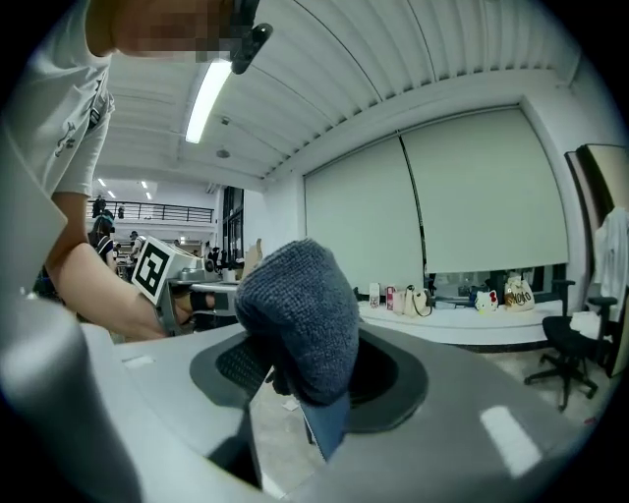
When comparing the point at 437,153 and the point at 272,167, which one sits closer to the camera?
the point at 437,153

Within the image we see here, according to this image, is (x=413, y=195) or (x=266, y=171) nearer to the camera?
(x=413, y=195)

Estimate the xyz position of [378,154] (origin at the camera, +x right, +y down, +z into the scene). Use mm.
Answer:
(897, -1282, 1738)

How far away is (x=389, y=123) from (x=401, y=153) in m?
0.42

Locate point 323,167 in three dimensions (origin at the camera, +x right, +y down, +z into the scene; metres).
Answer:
(0.188, -1.408, 2.389)

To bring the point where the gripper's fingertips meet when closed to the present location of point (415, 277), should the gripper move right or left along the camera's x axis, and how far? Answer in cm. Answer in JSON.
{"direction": "right", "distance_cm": 118.7}

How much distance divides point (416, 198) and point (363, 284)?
1.28 m

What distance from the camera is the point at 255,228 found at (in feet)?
12.08

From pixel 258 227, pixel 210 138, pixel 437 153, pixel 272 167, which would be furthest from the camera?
pixel 258 227

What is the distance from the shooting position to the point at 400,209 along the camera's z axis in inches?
63.44

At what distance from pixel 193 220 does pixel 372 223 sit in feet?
27.89

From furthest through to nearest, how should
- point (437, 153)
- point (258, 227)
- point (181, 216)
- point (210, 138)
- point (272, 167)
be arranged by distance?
point (181, 216) → point (258, 227) → point (272, 167) → point (210, 138) → point (437, 153)

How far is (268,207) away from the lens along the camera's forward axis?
319.7cm

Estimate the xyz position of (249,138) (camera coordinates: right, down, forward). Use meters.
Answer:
(-0.993, -1.728, 1.905)

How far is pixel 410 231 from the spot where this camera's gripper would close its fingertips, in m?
1.85

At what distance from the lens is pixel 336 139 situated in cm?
182.7

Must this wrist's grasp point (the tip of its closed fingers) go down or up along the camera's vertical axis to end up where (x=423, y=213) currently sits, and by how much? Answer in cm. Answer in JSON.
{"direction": "up", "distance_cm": 44.5}

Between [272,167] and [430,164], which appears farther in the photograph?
[272,167]

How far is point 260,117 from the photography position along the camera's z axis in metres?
1.56

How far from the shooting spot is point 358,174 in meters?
1.97

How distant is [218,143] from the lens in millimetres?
1872

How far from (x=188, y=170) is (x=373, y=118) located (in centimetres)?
316.5

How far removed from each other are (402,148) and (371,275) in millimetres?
1704

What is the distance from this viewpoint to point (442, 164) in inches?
47.78

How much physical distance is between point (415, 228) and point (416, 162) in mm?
800

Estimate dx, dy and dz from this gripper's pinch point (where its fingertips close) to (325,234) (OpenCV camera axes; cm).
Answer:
(21.5, -28.8, 228.9)

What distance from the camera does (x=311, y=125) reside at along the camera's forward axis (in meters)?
1.81
